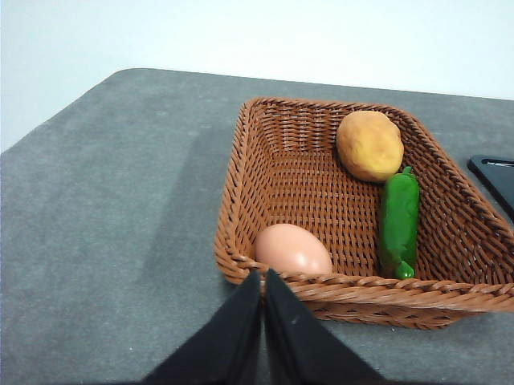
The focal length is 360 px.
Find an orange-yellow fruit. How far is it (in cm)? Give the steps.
Position in the image: (369, 146)
Edges: (336, 146), (403, 146)
Size in the image = 403 - 336 = 67 px
Actual size: about 6.7 cm
Distance = focal length * actual size / size in the image = 360 * 6.7 / 67 = 36.0 cm
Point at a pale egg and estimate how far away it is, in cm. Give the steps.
Position in the image: (293, 251)
Edges: (255, 247), (328, 250)
Size in the image = sqrt((328 - 255)^2 + (250 - 247)^2) = 73 px
Actual size: about 4.9 cm
Distance = focal length * actual size / size in the image = 360 * 4.9 / 73 = 24.2 cm
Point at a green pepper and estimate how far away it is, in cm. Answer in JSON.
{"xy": [399, 224], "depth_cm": 28.7}
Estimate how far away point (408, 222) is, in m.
0.29
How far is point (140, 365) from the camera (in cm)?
21.5
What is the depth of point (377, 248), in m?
0.30
